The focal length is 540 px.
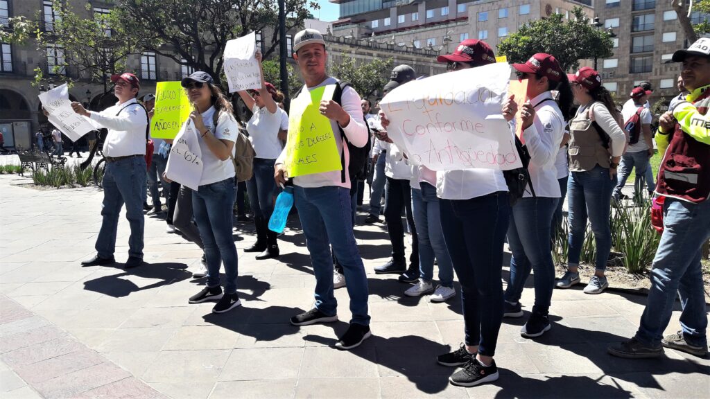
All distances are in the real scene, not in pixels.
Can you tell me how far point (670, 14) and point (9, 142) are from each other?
71.8 metres

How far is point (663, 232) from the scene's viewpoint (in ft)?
10.8

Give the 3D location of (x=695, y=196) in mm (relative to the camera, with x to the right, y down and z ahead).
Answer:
(1940, -18, 3053)

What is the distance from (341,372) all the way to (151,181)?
23.2 ft

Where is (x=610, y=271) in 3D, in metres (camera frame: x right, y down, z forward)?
(2.50, 0.70, 5.26)

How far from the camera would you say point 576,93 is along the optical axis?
15.2 ft

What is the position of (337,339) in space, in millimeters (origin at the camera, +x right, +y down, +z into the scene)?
(-125, 991, 3787)

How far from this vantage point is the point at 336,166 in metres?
3.49

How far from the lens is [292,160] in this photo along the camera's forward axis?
363 cm

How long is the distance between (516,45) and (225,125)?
55.0 m

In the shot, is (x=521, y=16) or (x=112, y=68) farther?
(x=521, y=16)

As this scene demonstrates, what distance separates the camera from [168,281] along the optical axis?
17.6ft

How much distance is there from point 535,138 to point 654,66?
7582 centimetres

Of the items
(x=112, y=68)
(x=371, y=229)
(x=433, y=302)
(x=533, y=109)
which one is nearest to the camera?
(x=533, y=109)

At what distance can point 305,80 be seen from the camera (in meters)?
3.77

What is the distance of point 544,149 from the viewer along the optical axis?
3230 millimetres

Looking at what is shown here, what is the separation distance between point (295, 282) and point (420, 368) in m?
2.16

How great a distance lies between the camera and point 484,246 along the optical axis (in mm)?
2916

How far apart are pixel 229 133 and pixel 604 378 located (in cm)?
310

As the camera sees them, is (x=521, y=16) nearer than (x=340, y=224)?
No

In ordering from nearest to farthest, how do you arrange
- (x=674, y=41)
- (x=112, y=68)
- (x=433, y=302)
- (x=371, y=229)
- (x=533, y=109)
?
(x=533, y=109), (x=433, y=302), (x=371, y=229), (x=112, y=68), (x=674, y=41)

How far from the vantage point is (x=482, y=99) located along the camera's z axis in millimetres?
2709

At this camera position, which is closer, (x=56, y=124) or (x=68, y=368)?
(x=68, y=368)
